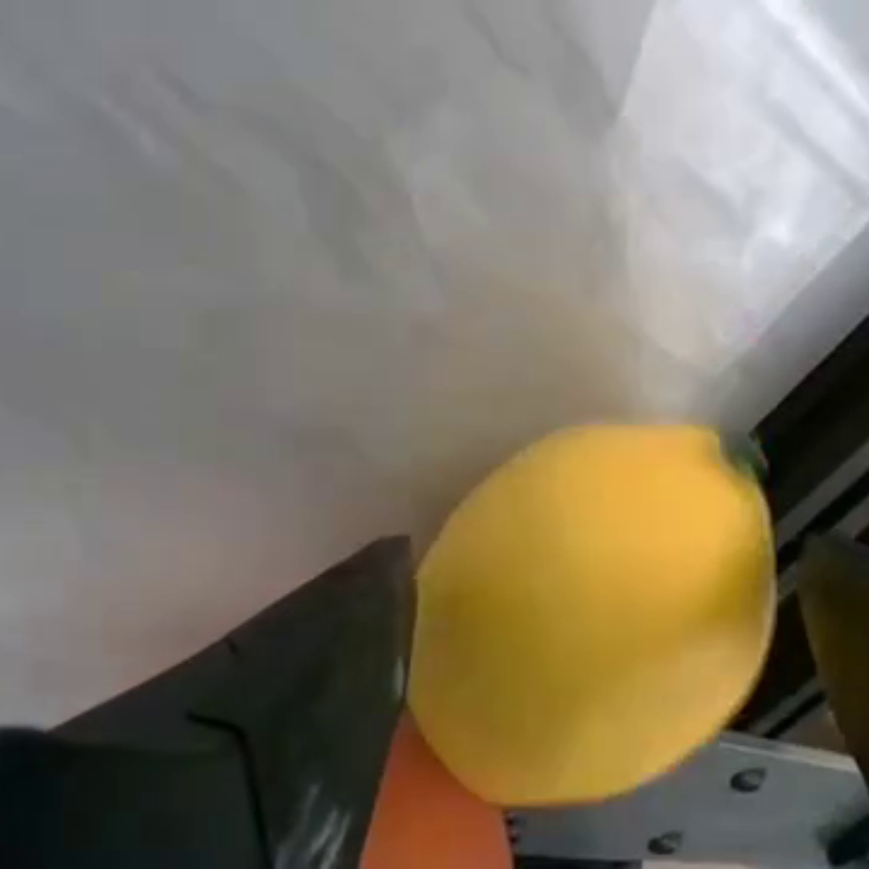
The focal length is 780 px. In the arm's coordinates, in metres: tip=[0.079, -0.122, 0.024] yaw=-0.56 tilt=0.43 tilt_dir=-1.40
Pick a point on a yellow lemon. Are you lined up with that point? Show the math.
Yellow lemon: at (592, 626)
Where the gripper would land: (602, 571)
Error right in the image ≈ -0.003 m
Error up in the image ≈ -0.004 m
Image right, in the arm's axes = (cos(yaw), sin(yaw)) = (cos(-0.56), sin(-0.56)) = (0.847, -0.531)
Image up, in the arm's axes = (-sin(yaw), cos(yaw)) = (0.531, 0.847)
Move = error right × image right + error up × image up = -0.003 × (0.847, -0.531) + (-0.004) × (0.531, 0.847) = (-0.005, -0.002) m
Target = tip + move = (0.079, -0.122) + (-0.005, -0.002) = (0.074, -0.124) m
Distance to move = √((-0.005)² + (-0.002)²) = 0.005 m
Lined up (within 0.02 m)? 0.005 < 0.02, so yes
